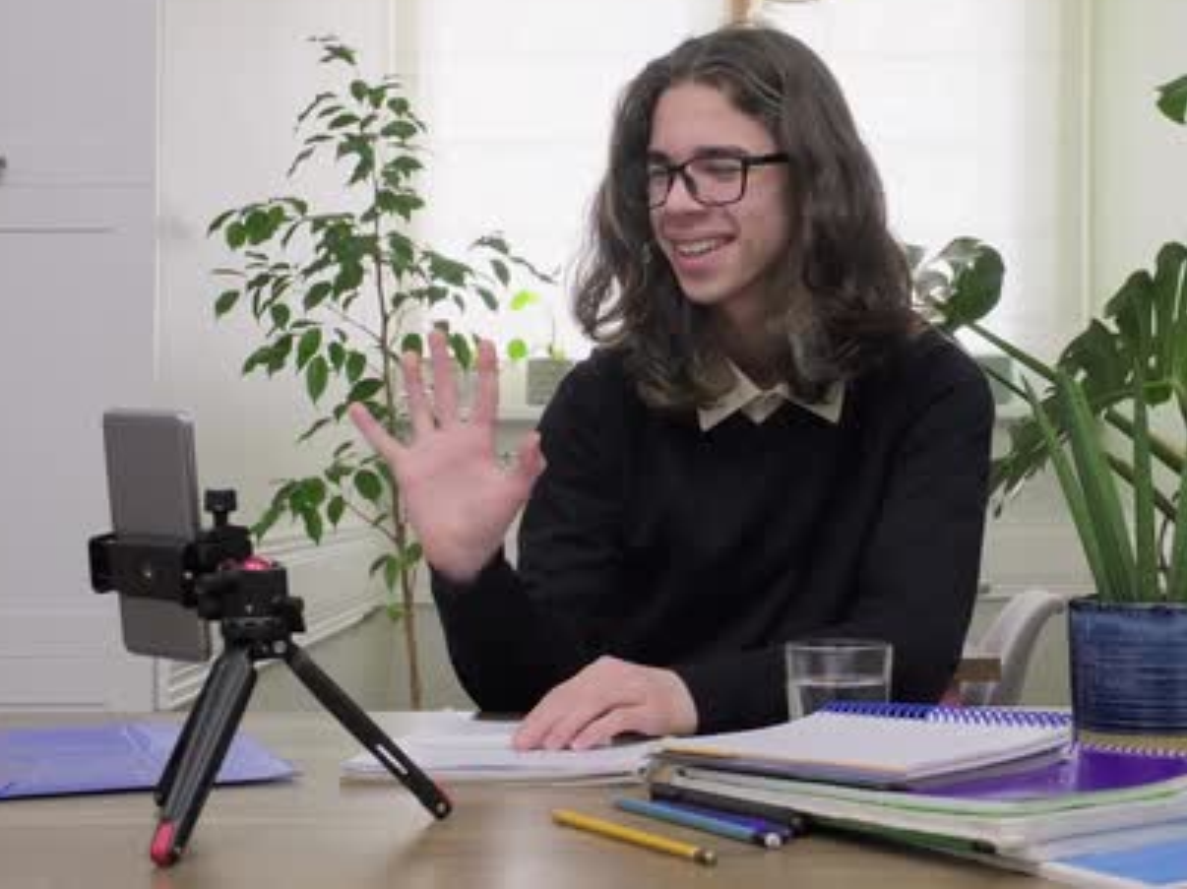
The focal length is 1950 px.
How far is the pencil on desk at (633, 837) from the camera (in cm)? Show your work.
Edges: (550, 813), (715, 859)
True size across the view ≈ 9.2 cm
Size in pixels = √((715 − 550)² + (859 − 813)²) = 171 px
Distance = focal length × true size / size in pixels = 1950 × 9.2 / 171 = 104.9 cm
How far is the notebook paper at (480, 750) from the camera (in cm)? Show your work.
Edges: (354, 754), (653, 754)
True size across the view ≈ 19.6 cm
Size in pixels = 653 − 354 = 299 px
Distance = focal length × true size / size in pixels = 1950 × 19.6 / 299 = 127.8 cm
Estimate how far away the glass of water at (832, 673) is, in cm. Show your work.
Edges: (786, 678), (891, 678)
True size across the view ≈ 7.1 cm
Size in pixels = 891 − 786 = 105 px
Distance = focal length × true size / size in pixels = 1950 × 7.1 / 105 = 131.9 cm
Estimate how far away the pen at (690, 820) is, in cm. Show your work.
Edges: (619, 798), (785, 838)
True size across the view ≈ 9.5 cm
Size in pixels = √((785 − 619)² + (838 − 798)²) = 171 px
Distance = focal length × true size / size in pixels = 1950 × 9.5 / 171 = 108.3 cm
